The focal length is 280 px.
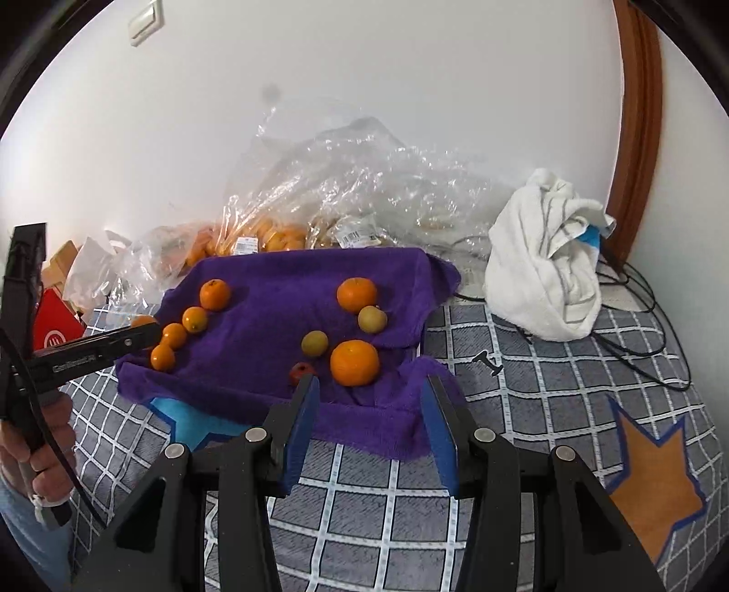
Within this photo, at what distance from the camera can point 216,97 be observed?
0.311 meters

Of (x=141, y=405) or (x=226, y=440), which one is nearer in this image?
(x=226, y=440)

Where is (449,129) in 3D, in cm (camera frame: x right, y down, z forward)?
(11.4, -26.4, 33.7)

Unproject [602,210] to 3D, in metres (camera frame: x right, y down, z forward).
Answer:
(0.253, -0.109, 0.214)

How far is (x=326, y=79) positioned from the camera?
30.0cm

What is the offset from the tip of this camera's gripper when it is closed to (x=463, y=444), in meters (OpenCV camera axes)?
(0.026, 0.003, -0.057)

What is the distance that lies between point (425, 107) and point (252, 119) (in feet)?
0.883

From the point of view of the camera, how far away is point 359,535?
142 millimetres

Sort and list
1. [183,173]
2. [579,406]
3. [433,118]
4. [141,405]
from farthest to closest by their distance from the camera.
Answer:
1. [183,173]
2. [433,118]
3. [141,405]
4. [579,406]

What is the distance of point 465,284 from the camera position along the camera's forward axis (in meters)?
0.314

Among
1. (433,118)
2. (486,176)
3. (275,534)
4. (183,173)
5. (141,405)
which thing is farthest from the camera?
(183,173)

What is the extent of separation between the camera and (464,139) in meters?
0.344

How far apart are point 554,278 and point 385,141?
29.5cm

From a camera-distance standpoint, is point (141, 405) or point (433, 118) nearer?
point (141, 405)

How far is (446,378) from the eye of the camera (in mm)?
191

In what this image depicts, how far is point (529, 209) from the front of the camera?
9.82 inches

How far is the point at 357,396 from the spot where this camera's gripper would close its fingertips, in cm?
9.7

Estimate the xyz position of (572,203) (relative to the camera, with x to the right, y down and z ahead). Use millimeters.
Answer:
(205, -108, 216)

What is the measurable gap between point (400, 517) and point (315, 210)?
0.400m

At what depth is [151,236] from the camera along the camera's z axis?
382 millimetres

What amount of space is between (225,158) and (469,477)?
1.734ft

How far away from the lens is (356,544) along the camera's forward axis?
0.136 m

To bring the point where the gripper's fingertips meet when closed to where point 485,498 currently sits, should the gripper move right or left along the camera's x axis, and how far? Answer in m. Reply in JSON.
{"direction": "right", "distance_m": 0.026}

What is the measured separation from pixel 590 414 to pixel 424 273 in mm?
214

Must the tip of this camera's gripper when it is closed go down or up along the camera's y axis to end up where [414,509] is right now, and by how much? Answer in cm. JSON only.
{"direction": "down", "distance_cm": 9.6}

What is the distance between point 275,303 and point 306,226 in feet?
0.499

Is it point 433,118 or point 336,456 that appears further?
point 433,118
